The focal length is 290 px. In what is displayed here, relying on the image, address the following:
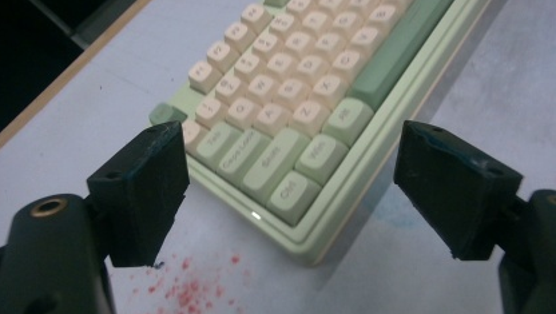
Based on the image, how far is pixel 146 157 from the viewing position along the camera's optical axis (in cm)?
7.8

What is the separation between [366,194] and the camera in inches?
5.83

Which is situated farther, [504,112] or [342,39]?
[342,39]

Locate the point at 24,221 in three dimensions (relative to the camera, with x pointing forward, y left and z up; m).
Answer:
(0.064, 0.056, -0.014)

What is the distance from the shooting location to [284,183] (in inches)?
5.32

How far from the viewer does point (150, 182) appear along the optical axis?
3.08 inches

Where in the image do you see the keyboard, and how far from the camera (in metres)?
(308, 131), 0.147 metres

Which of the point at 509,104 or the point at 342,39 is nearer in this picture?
the point at 509,104

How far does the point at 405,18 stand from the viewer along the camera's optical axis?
0.160 m

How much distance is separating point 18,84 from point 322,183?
67.48 inches

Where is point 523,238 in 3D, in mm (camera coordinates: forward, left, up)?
(65, -55, -18)

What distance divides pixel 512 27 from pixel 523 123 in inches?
2.60

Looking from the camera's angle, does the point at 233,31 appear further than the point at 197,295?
Yes

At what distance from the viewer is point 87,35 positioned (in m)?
1.375

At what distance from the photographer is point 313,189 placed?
13.2 cm

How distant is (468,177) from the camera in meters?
0.073

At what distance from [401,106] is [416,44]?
38 mm

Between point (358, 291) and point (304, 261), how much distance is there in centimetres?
2.7
